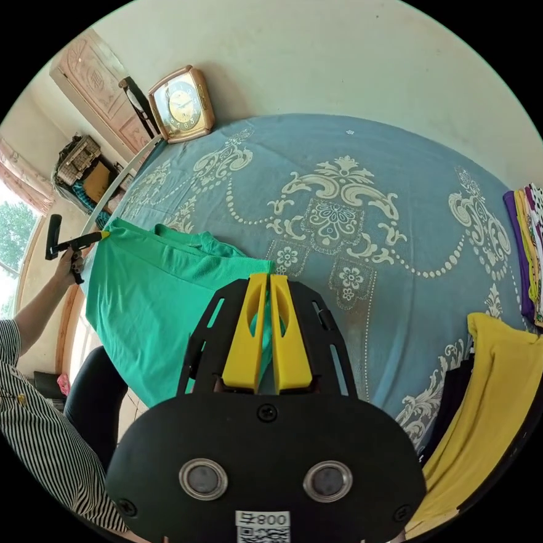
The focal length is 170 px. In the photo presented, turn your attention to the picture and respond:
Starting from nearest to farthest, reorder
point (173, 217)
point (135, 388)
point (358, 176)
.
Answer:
1. point (135, 388)
2. point (358, 176)
3. point (173, 217)

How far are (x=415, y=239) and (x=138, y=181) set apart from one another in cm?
127.3

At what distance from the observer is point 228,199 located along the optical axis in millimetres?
464

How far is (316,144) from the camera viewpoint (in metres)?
0.46

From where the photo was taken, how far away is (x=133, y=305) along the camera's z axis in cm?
39.3

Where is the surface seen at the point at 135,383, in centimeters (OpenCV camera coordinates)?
(-32.3, 26.2, 27.5)

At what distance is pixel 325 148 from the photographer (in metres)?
0.45

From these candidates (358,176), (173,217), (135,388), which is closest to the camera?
(135,388)

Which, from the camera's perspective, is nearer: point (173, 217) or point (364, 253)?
point (364, 253)

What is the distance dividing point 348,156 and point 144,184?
3.185ft

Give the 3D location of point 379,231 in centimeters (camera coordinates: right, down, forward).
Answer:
(22.9, -8.6, 31.9)

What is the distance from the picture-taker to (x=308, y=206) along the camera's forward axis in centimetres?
38.4

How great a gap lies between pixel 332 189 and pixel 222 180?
0.35 meters

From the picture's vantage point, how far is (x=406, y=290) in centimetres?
26.3

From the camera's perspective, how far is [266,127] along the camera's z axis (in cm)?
58.0

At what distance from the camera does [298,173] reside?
43.0 centimetres

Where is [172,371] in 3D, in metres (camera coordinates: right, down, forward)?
(-0.207, 0.206, 0.284)

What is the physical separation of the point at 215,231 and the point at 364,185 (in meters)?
0.40

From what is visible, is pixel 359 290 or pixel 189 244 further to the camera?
pixel 189 244

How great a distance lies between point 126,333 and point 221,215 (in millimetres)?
433

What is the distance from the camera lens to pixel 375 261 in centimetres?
30.0

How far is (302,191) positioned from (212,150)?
51.4 cm
